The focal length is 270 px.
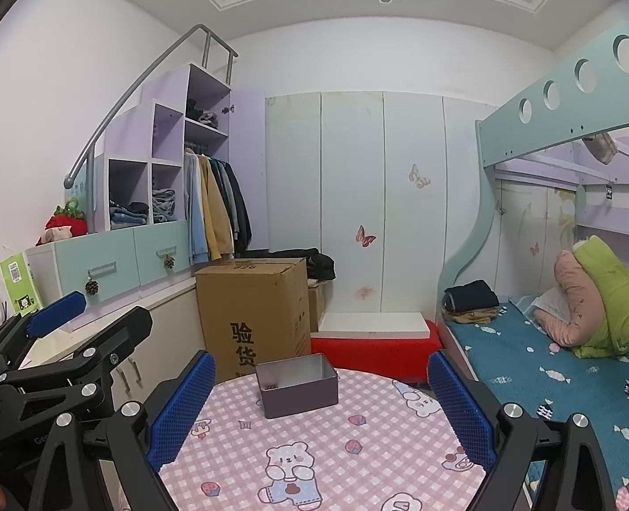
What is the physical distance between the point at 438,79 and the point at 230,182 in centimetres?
155.1

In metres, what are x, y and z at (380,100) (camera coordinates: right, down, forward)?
(0.414, -1.017, 1.549)

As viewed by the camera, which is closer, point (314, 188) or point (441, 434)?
point (441, 434)

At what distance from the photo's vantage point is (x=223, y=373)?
4.001 ft

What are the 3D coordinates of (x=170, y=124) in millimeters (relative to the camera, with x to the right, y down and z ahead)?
(-771, -719, 1208)

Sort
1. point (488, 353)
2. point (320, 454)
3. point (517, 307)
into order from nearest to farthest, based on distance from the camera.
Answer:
point (320, 454) → point (488, 353) → point (517, 307)

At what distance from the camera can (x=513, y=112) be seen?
93.1 cm

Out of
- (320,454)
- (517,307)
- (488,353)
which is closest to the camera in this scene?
(320,454)

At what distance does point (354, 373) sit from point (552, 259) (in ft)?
6.090

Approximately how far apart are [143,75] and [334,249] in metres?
1.509

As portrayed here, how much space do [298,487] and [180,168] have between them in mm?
1392

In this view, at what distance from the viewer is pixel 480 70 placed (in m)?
1.366

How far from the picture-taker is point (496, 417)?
0.201 ft

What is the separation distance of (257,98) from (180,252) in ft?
3.748

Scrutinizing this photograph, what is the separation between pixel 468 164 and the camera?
4.917ft

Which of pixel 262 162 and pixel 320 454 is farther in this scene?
pixel 262 162

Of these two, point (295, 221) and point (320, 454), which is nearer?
point (320, 454)

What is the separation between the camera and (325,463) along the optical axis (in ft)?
1.063

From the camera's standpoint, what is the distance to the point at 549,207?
1.389m

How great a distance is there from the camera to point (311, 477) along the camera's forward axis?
0.969ft

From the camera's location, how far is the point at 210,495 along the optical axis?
9.82 inches

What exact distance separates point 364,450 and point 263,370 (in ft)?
0.846

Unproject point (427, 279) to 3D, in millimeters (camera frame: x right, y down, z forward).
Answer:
(732, 147, 1667)
